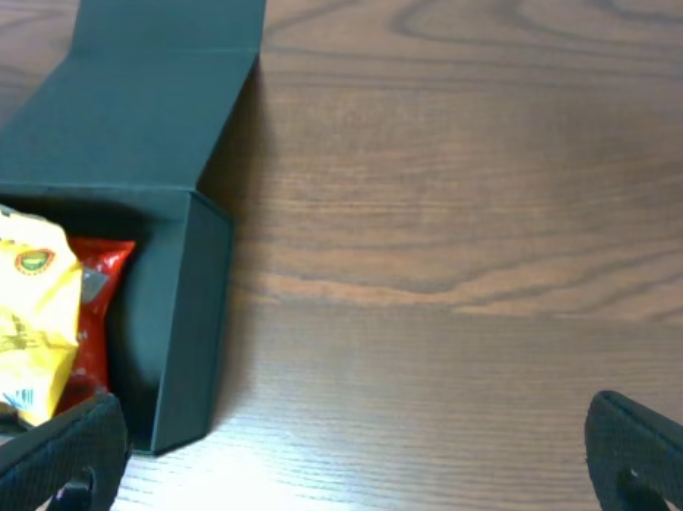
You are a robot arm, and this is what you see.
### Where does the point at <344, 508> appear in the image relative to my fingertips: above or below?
below

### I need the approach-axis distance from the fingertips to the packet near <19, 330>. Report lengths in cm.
about 21.7 cm

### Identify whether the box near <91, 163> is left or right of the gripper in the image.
left

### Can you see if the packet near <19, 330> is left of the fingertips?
yes

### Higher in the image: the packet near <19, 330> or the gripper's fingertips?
the packet near <19, 330>

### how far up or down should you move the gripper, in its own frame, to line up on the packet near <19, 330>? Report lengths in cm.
down by 12.1 cm

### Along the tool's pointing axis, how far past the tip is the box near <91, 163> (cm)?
about 28.2 cm

